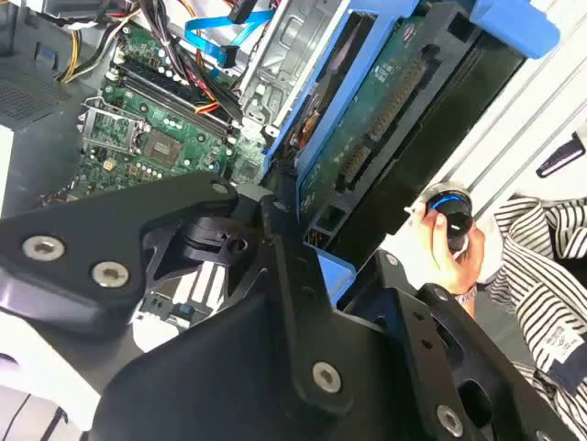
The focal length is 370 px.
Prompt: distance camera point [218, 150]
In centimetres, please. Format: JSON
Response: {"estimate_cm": 46.4}

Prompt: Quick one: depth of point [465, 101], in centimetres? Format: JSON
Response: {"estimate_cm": 10.2}

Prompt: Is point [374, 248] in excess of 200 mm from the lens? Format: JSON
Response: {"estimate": false}

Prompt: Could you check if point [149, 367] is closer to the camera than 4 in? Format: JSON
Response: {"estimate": true}

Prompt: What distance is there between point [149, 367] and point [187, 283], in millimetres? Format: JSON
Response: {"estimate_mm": 456}

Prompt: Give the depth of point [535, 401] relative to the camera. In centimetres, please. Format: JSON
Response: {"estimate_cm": 8.6}

